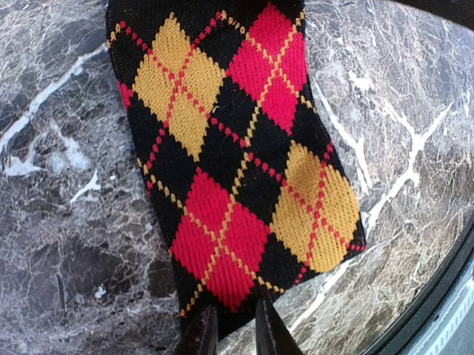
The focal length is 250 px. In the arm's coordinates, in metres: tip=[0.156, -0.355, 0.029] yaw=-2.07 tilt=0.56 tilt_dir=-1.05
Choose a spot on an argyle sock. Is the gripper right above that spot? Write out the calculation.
Argyle sock: pixel (250, 192)
Going straight down, the gripper lands at: (233, 308)
Gap right in the image ≈ 0.008 m
Gap up in the image ≈ 0.049 m
Image right, in the arm's axes = (cos(yaw), sin(yaw)) = (cos(-2.07), sin(-2.07)) = (-0.479, -0.878)
Image up, in the arm's axes = (-sin(yaw), cos(yaw)) = (0.878, -0.479)
Move = gap right × image right + gap up × image up = 0.008 × (-0.479, -0.878) + 0.049 × (0.878, -0.479) = (0.039, -0.030) m
Target = tip + move = (0.156, -0.355) + (0.039, -0.030) = (0.195, -0.385) m
Length of the move = √(0.039² + (-0.030)²) = 0.049 m
Lined up (within 0.02 m)? 0.049 ≥ 0.02, so no
